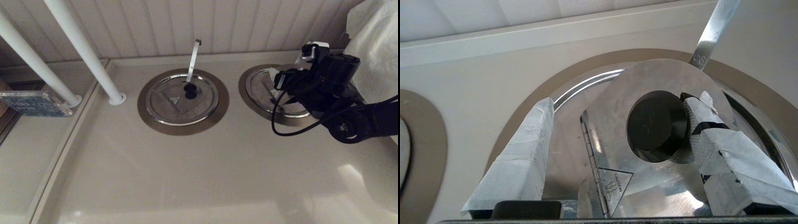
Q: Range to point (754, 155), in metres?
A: 0.074
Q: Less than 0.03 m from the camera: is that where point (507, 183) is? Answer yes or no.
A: no
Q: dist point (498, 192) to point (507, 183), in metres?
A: 0.004
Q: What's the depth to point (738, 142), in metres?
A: 0.081
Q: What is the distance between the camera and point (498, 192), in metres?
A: 0.063
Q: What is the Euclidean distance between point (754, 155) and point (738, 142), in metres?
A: 0.008
